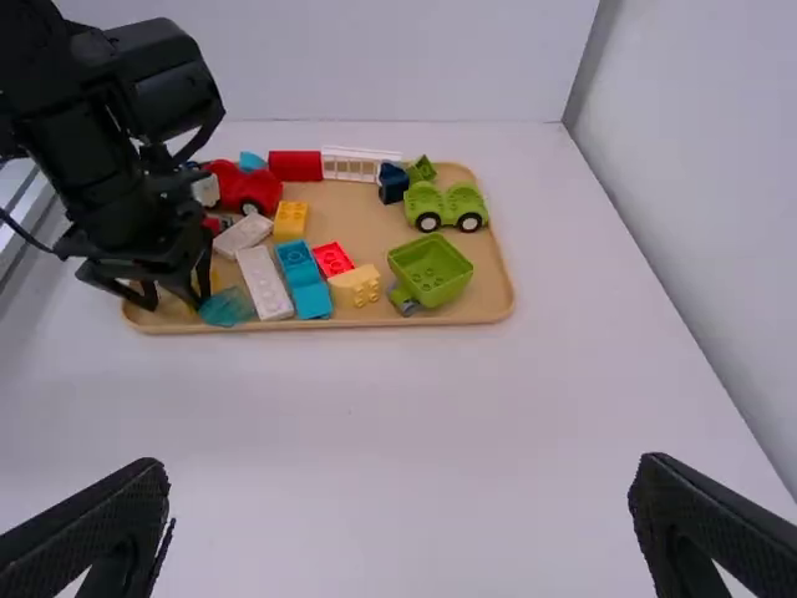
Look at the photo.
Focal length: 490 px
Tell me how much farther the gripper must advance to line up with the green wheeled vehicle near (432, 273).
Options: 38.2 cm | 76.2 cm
38.2 cm
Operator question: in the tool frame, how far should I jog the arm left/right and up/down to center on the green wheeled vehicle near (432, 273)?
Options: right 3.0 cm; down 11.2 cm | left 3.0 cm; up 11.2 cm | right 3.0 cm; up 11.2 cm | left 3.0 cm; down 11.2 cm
right 3.0 cm; down 11.2 cm
